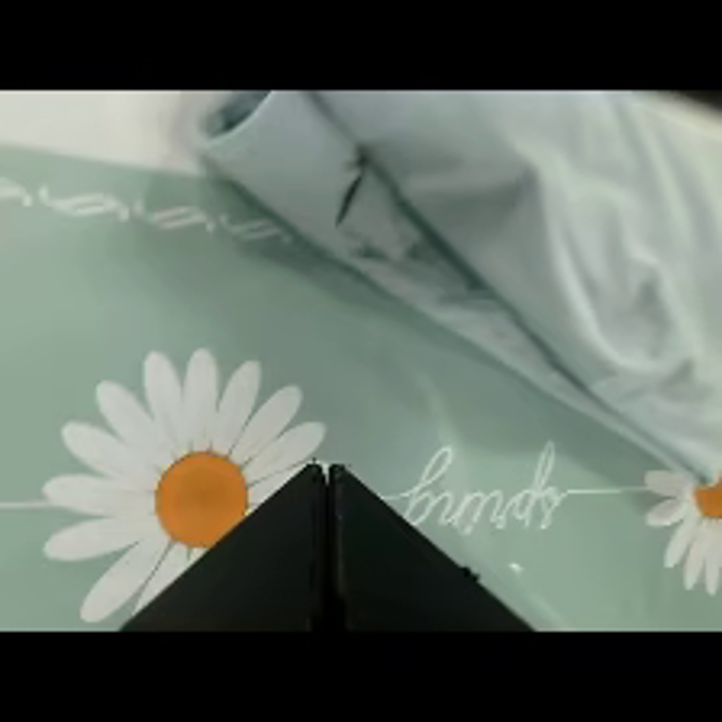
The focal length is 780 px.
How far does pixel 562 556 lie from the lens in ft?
1.275

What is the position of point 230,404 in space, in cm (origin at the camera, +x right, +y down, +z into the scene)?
(-4.2, 1.2, 31.0)

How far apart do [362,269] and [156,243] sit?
93 millimetres

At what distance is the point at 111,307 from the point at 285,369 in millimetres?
74

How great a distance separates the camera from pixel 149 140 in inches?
11.97

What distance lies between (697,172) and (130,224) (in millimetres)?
340

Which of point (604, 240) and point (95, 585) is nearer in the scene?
point (95, 585)

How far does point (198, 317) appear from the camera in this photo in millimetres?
307

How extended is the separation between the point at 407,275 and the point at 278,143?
0.082 metres

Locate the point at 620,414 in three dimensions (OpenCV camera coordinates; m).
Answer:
(0.152, 0.022, 0.415)

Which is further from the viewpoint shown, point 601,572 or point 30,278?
point 601,572

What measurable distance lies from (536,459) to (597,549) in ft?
0.205

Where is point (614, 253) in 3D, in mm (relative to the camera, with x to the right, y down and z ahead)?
(151, -66, 421)

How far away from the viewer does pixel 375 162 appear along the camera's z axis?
35.3 cm

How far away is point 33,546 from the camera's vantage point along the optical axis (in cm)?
27.2

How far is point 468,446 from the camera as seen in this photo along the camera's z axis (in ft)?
1.199

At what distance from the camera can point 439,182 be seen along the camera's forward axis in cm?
36.9

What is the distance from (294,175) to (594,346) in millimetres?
186

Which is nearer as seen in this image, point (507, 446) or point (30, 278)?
point (30, 278)

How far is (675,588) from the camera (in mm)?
427

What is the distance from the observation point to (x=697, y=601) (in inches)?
17.14
